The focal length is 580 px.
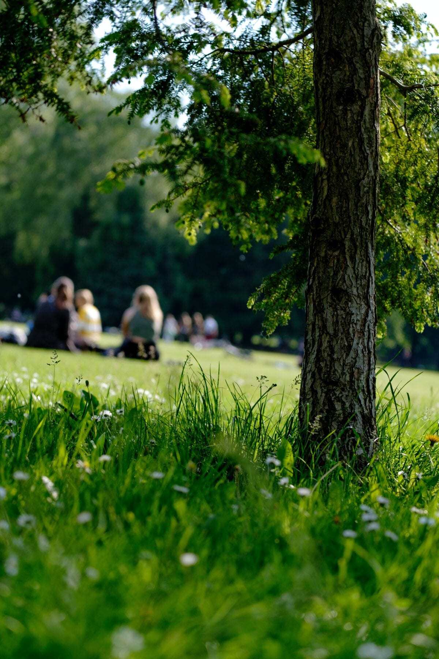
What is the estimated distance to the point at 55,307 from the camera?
1323cm

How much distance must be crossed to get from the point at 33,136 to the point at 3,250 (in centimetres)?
1279

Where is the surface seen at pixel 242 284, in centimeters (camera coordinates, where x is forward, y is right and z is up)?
(5050, 203, 395)

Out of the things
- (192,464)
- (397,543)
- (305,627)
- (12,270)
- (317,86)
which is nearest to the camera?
(305,627)

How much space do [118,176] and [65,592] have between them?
1.88m

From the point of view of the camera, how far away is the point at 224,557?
6.81 ft

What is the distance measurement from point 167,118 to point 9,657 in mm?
2770

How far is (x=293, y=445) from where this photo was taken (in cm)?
339

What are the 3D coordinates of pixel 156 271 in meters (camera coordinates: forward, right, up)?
(48.12, -5.23, 4.80)

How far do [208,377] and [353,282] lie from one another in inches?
254

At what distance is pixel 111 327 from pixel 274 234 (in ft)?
142

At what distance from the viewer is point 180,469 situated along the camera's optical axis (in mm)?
2721

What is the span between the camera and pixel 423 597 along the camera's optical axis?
2008mm

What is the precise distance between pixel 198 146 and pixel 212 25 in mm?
1176

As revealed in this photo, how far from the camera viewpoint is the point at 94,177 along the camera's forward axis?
40031 millimetres

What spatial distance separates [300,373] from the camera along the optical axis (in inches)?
151

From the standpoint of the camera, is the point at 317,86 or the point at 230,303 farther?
the point at 230,303

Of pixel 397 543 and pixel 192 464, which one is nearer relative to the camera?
pixel 397 543

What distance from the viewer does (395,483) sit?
3.25 m

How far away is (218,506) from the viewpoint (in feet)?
8.01

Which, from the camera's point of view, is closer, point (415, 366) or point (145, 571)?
point (145, 571)

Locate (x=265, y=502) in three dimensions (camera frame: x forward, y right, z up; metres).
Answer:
(2.46, 0.20, -0.74)

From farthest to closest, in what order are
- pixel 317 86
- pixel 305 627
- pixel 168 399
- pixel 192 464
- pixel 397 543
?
1. pixel 168 399
2. pixel 317 86
3. pixel 192 464
4. pixel 397 543
5. pixel 305 627
